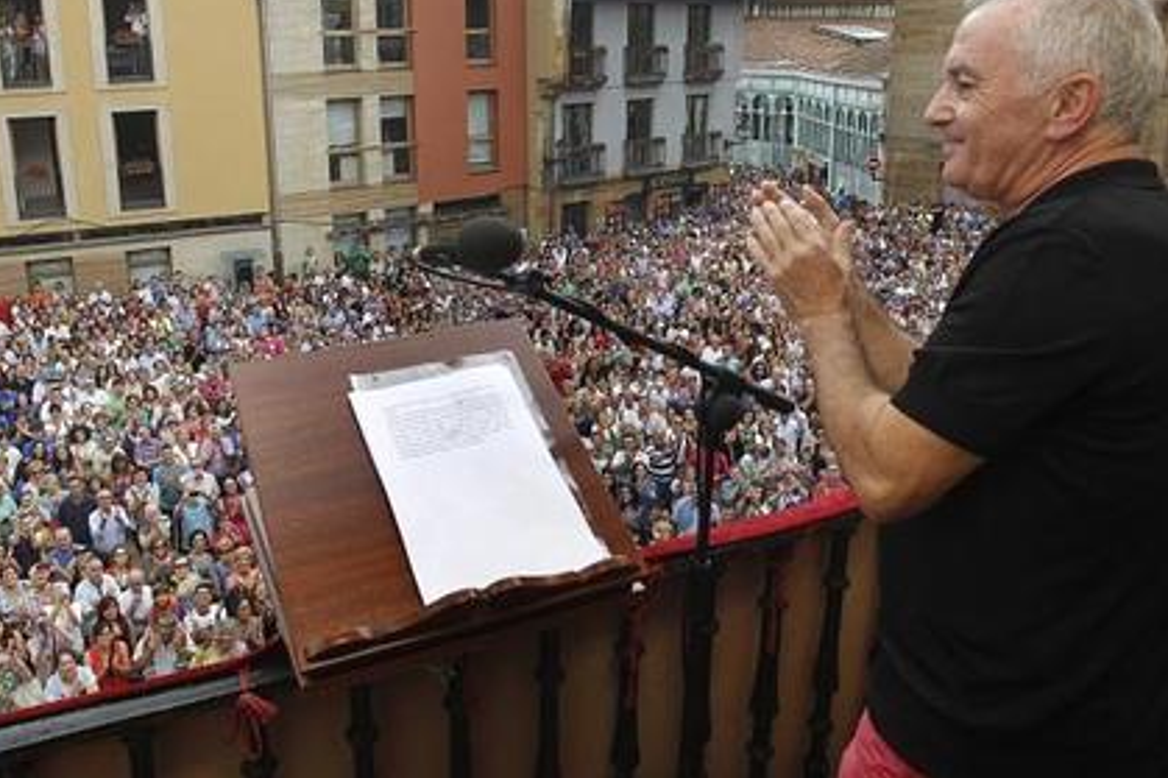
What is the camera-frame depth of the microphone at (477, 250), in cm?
199.9
